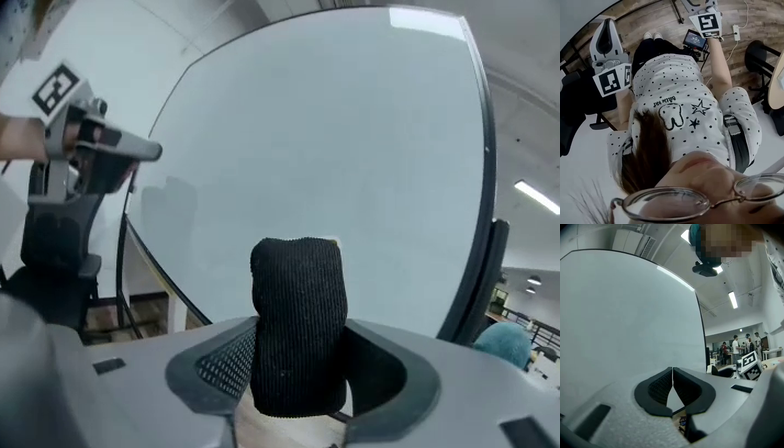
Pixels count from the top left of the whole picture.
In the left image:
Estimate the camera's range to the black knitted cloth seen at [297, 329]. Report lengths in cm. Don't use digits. Nine centimetres
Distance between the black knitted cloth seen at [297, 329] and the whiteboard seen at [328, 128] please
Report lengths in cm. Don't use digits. Twenty-six centimetres
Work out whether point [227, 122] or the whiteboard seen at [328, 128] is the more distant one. Point [227, 122]
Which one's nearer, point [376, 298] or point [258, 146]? Point [376, 298]
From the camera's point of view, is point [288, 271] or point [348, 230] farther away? Point [348, 230]
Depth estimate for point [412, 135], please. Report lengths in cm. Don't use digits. Sixteen centimetres
